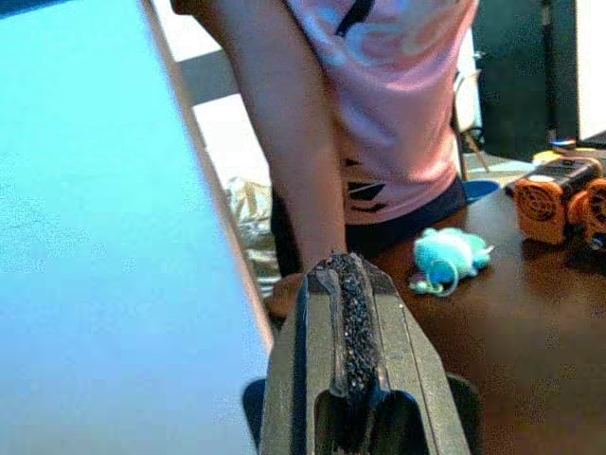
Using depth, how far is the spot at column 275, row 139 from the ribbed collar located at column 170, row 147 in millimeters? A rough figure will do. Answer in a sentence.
I can't see the ribbed collar here.
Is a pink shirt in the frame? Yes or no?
yes
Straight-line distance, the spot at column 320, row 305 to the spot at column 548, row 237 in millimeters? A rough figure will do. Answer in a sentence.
Measured in 3D, the distance from the spot at column 320, row 305 to the spot at column 548, row 237 is 518 millimeters.
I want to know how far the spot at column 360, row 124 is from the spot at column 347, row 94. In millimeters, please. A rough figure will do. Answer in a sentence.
The direct distance between the spot at column 360, row 124 and the spot at column 347, row 94 works out to 48 millimeters.
